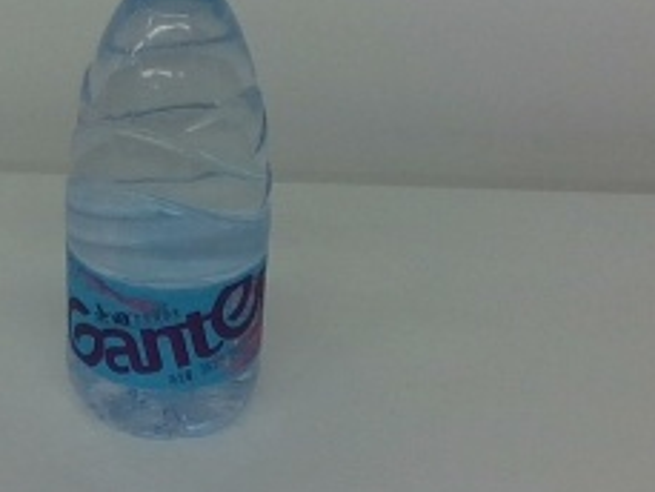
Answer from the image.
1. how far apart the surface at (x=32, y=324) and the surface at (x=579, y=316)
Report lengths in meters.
0.222 m
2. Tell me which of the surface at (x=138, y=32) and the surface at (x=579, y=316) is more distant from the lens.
the surface at (x=579, y=316)
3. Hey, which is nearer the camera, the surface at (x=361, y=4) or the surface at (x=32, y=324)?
the surface at (x=32, y=324)
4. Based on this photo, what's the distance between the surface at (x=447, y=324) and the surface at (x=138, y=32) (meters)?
0.203 m
